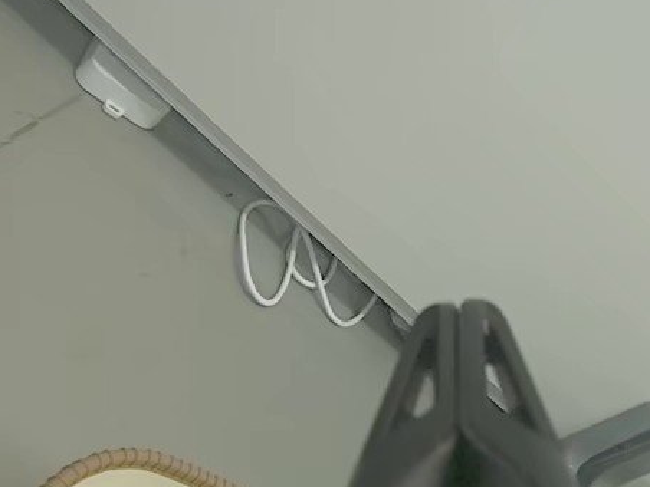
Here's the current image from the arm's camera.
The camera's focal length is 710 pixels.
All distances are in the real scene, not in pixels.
Query: What is the distance between the point at column 288, row 78 and the point at column 9, row 221, measured point to point?
Result: 0.276 meters
Query: Can you estimate how far the point at column 203, row 250 is from the point at column 197, row 424?
Result: 0.196 meters
Query: Give the depth of the point at column 197, row 424 relative to the camera.
Result: 0.663 meters
Query: Compute the norm of the vector from the point at column 551, row 68 to the point at column 368, row 165.
Result: 0.216 meters
Query: Identify whichever of the point at column 9, row 221 and the point at column 368, row 165 lies farther from the camera.
Result: the point at column 368, row 165
Query: Give me the depth of the point at column 5, row 390.
Result: 0.570 meters
Query: Depth-wise, which is further back, the point at column 551, row 68 or the point at column 203, row 250?
Result: the point at column 203, row 250
Query: Compute the depth of the point at column 288, row 78 in camera coordinates.
Result: 0.717 meters
